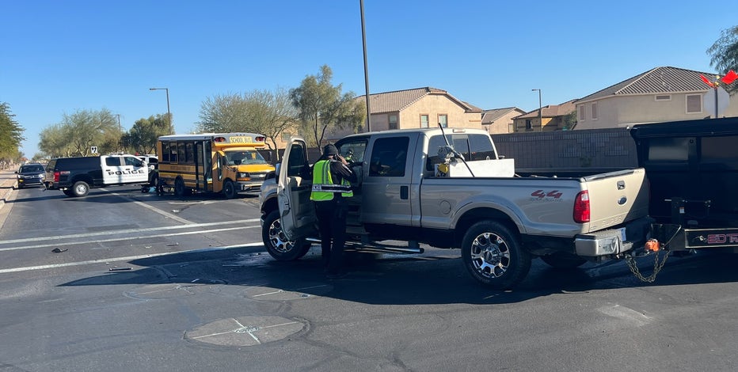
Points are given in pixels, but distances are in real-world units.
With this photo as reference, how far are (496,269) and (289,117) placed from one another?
38.7m

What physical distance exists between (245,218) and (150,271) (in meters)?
7.33

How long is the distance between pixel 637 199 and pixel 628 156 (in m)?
16.3

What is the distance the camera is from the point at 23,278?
9.00 m

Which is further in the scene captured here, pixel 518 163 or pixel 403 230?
pixel 518 163

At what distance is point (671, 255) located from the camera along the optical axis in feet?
27.3

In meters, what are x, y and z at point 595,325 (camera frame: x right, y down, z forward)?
(2.11, 1.30, 5.63)

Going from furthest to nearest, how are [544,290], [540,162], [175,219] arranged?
[540,162] > [175,219] > [544,290]

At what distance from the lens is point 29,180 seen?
133ft

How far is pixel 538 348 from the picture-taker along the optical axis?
16.7ft

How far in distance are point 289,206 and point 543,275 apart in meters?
3.58

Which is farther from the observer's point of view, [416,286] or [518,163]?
[518,163]

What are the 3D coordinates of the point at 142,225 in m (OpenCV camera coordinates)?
(-5.78, 1.02, 15.45)

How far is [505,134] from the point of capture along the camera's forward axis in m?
26.3

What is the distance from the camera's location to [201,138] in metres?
23.5

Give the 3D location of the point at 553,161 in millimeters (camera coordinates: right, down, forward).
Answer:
(7449, -1005, 24344)

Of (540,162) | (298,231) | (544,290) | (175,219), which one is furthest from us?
(540,162)

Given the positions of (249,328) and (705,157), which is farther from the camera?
(705,157)

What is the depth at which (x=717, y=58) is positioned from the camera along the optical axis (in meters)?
27.0

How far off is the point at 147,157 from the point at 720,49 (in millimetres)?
29310

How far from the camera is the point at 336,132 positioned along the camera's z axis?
4984 centimetres

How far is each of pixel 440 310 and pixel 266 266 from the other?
3.73 m

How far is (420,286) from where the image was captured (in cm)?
756
